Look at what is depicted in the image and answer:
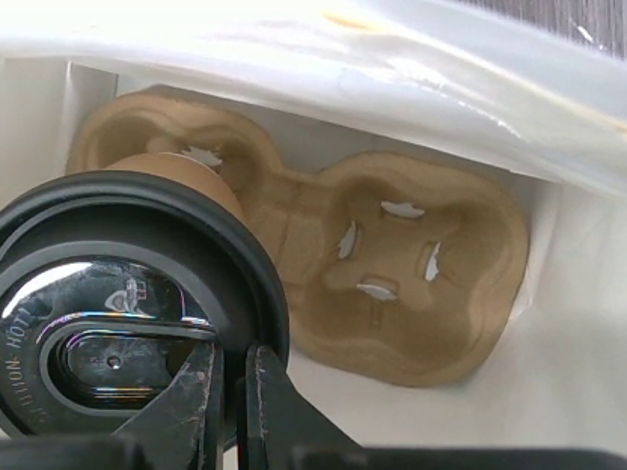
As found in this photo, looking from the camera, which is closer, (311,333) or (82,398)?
(82,398)

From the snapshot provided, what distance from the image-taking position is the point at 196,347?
0.437 feet

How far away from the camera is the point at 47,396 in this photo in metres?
0.139

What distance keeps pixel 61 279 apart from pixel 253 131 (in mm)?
185

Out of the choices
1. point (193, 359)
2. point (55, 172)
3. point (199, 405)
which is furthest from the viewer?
point (55, 172)

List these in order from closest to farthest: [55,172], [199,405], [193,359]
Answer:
[199,405] < [193,359] < [55,172]

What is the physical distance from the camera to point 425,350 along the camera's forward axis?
1.084 ft

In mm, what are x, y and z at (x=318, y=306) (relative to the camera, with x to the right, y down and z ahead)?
(2, 39, 323)

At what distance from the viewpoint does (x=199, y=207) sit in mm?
138

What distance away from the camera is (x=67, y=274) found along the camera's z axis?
131 mm

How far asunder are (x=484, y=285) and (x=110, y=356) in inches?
8.95

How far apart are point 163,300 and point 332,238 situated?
18.3 cm

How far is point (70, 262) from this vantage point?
0.425 feet

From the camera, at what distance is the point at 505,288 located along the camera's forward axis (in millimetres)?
320

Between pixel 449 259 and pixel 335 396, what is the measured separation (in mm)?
100

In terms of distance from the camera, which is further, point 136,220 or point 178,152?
point 178,152

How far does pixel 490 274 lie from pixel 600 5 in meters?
0.132

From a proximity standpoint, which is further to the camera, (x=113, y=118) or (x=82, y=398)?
(x=113, y=118)

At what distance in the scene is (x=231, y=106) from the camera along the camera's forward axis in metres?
0.304

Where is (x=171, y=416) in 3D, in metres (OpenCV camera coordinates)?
(-0.022, 0.029, 0.090)

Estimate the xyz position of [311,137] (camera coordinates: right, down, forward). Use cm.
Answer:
(-0.2, -4.8, 30.4)

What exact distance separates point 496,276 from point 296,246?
0.348 feet

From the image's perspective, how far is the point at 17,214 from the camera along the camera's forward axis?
5.23 inches
